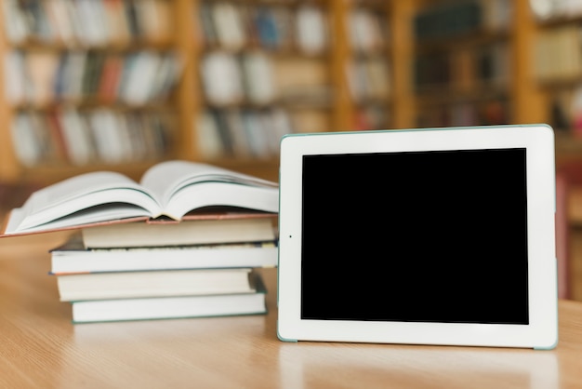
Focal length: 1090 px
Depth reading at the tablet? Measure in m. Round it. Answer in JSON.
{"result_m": 0.97}
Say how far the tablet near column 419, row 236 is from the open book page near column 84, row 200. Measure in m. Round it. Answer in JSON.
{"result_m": 0.32}
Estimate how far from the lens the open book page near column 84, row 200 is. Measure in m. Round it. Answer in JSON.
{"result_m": 1.02}
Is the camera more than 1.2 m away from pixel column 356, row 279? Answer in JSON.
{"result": false}
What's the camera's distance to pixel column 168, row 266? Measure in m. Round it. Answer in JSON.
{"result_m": 1.05}
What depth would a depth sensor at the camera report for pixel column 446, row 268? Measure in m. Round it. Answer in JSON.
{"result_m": 0.96}
